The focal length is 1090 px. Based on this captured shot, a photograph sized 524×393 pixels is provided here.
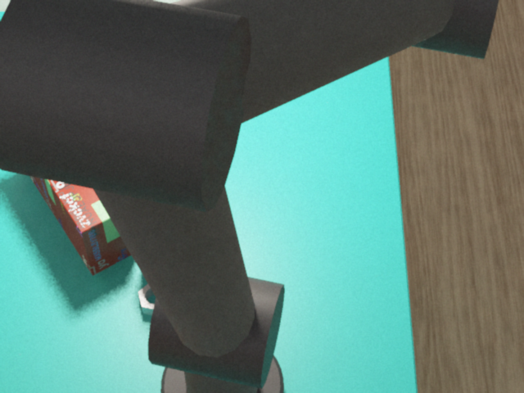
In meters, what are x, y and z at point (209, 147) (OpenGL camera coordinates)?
(-0.024, 0.022, -0.498)

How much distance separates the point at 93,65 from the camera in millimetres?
489

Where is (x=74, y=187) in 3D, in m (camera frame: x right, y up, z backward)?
(-0.203, 0.009, -1.176)

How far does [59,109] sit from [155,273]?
238mm

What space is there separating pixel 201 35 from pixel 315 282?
0.750 metres

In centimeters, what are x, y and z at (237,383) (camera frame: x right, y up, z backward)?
(-2.3, -17.8, -103.5)

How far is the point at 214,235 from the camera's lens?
26.61 inches

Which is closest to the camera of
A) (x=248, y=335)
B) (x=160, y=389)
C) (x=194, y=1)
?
(x=194, y=1)

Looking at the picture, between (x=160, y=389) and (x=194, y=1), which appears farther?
(x=160, y=389)

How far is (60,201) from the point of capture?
1170mm

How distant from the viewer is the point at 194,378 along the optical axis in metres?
1.032

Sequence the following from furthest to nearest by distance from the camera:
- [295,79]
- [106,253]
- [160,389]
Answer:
[106,253]
[160,389]
[295,79]

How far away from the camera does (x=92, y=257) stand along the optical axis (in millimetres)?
1193

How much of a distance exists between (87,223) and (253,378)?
0.949 feet

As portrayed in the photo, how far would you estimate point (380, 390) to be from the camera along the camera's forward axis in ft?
3.765

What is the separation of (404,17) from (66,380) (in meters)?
0.614

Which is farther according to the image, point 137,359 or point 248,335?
point 137,359

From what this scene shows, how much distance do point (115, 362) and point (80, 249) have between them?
0.134 meters

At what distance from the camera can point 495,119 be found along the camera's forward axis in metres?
2.518

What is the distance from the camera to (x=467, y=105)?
2541mm

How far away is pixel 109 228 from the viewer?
3.837 ft

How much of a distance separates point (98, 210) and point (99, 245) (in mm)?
44

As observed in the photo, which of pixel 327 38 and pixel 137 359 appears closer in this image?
pixel 327 38
